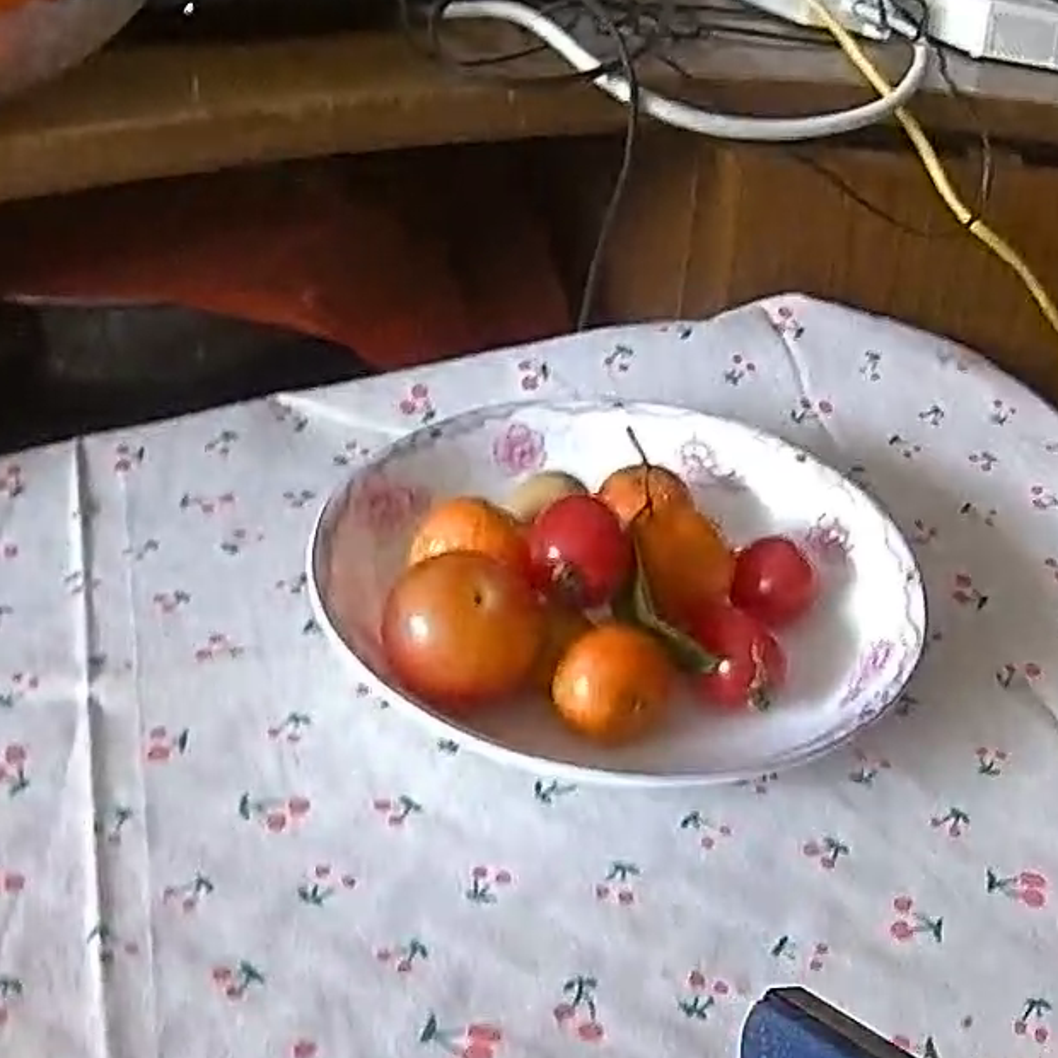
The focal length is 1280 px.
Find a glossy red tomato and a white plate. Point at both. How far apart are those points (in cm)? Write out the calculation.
Glossy red tomato: at (584, 557), depth ≈ 34.1 cm
White plate: at (859, 640), depth ≈ 35.8 cm
Difference in the image plane ≈ 9.1 cm
Depth difference = 35.8 - 34.1 = 1.7 cm
Straight-line distance = √(difference in the image plane² + depth difference²) = √(9.1² + 1.7²) = 9.3 cm
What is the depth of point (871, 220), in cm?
48.5
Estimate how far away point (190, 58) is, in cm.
45.5
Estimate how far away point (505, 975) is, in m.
0.30
